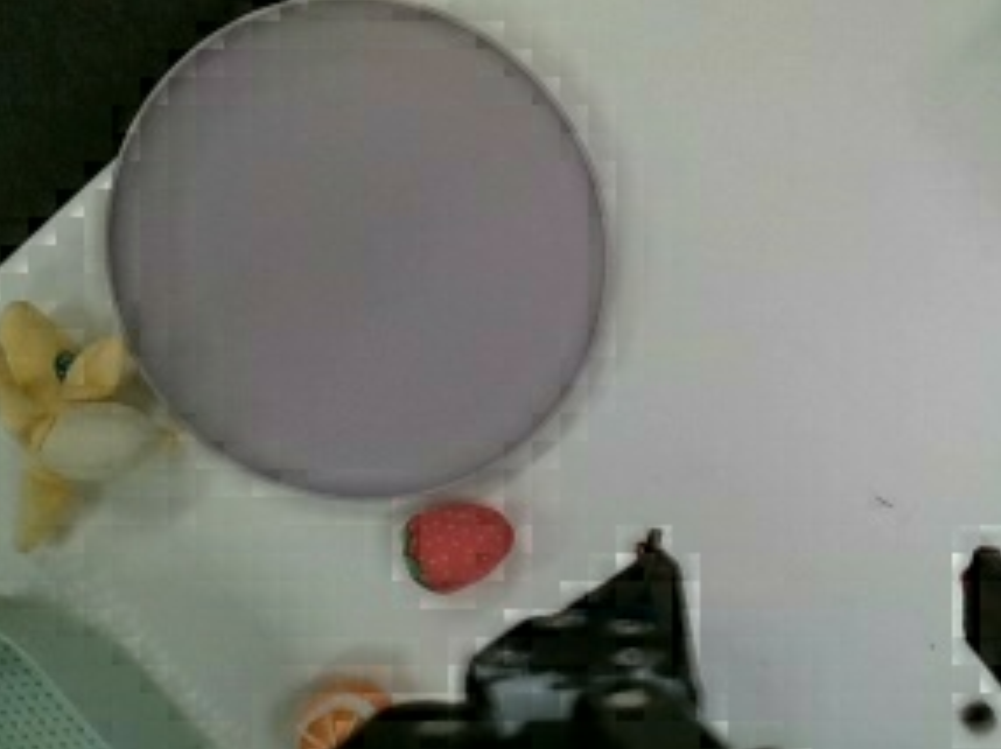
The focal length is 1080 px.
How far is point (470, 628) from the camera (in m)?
0.500
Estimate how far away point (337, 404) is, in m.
0.496
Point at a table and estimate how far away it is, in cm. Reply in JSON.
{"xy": [911, 309], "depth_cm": 51.1}
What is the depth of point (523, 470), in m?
0.501
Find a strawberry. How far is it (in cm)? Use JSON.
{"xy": [456, 547], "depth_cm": 48.8}
